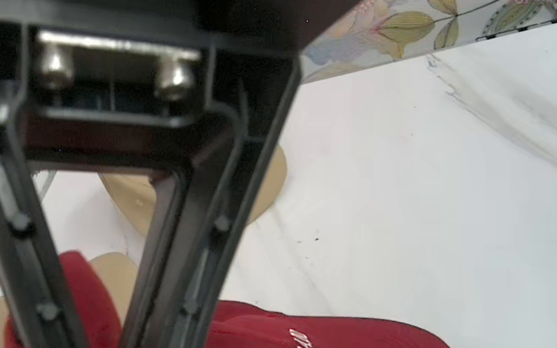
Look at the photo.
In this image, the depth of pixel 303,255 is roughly 51.0 cm.
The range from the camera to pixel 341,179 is 57.3 cm.
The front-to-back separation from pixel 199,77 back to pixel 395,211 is 44.8 cm.
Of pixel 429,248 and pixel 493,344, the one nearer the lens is pixel 493,344.
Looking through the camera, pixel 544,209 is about 49.2 cm away.
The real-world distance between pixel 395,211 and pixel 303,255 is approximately 9.7 cm.
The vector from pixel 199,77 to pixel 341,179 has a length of 50.2 cm.
